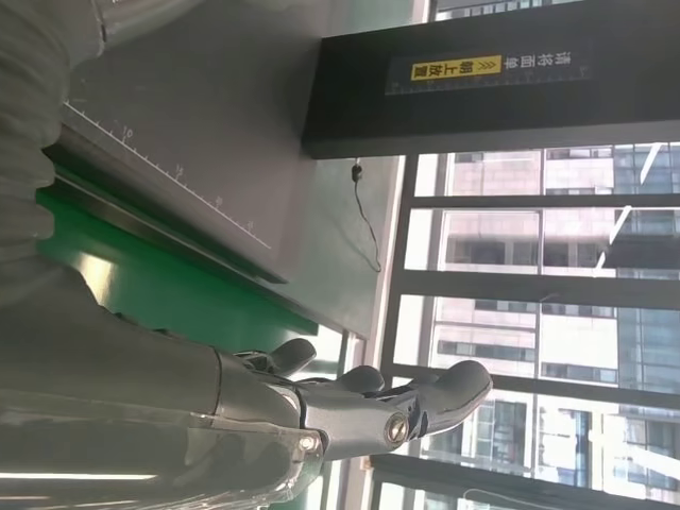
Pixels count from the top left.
Input: What's the depth of the yellow label near (491,69) in this frame? Tell me briefly.
Output: From where the picture was taken, the yellow label near (491,69) is about 44.5 centimetres away.
Input: What's the depth of the spot at pixel (633,70) in this frame? Tell me briefly.
Output: From where the picture was taken, the spot at pixel (633,70) is about 38.7 centimetres away.
Input: What's the depth of the spot at pixel (616,373) in this frame? Tell me briefly.
Output: From where the picture was taken, the spot at pixel (616,373) is about 273.6 centimetres away.
Input: What's the depth of the spot at pixel (186,171) in this frame? Tell me briefly.
Output: From where the picture was taken, the spot at pixel (186,171) is about 34.7 centimetres away.
Input: What's the depth of the spot at pixel (274,222) in this frame? Tell me briefly.
Output: From where the picture was taken, the spot at pixel (274,222) is about 46.1 centimetres away.
Input: What's the depth of the spot at pixel (292,201) in this frame? Tell me briefly.
Output: From where the picture was taken, the spot at pixel (292,201) is about 49.1 centimetres away.
